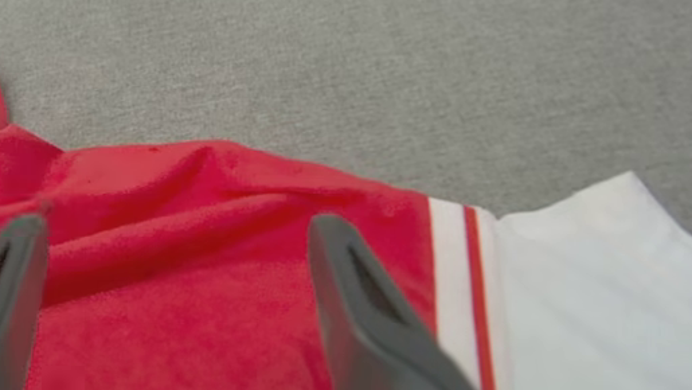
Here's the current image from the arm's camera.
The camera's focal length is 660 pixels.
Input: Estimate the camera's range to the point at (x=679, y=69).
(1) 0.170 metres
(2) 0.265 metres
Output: 2
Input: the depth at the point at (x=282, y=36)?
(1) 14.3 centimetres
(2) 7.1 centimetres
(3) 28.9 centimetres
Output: 3
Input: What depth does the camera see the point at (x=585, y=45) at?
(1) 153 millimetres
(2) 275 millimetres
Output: 2
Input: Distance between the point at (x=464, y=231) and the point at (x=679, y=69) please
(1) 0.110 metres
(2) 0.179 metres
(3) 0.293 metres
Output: 1
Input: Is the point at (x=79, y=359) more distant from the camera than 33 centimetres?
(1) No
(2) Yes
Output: 1
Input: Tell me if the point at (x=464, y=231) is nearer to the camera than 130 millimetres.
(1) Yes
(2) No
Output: 2
